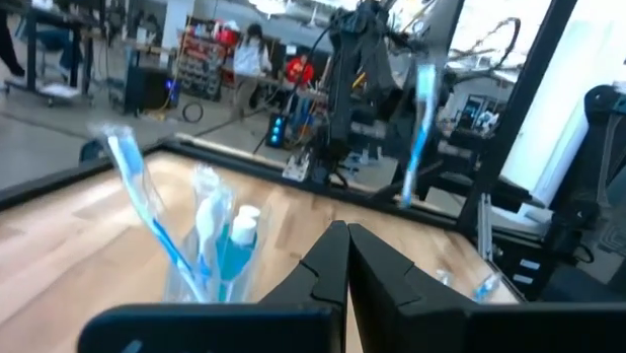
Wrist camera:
### Distance of the surface at <92, 300> from the lens? In millimetres, please. Tell me briefly.
In this image, the depth of the surface at <92, 300> is roughly 260 mm.

### Distance of the surface at <19, 252> from the lens? In millimetres, please. Tell me briefly.
In this image, the depth of the surface at <19, 252> is roughly 284 mm.

### Distance of the surface at <153, 146> from the lens? In millimetres, please. Tell me briefly.
In this image, the depth of the surface at <153, 146> is roughly 552 mm.

### Distance of the surface at <350, 243> from the lens? In millimetres, please. Tell me briefly.
In this image, the depth of the surface at <350, 243> is roughly 89 mm.

### Distance of the surface at <0, 219> from the lens? In millimetres, please. Tell me briefly.
In this image, the depth of the surface at <0, 219> is roughly 313 mm.

### Distance of the surface at <360, 310> from the lens? In millimetres, please. Tell me briefly.
In this image, the depth of the surface at <360, 310> is roughly 86 mm.

### Is the surface at <25, 302> in excess of 500 mm from the lens? (Y/N)
N

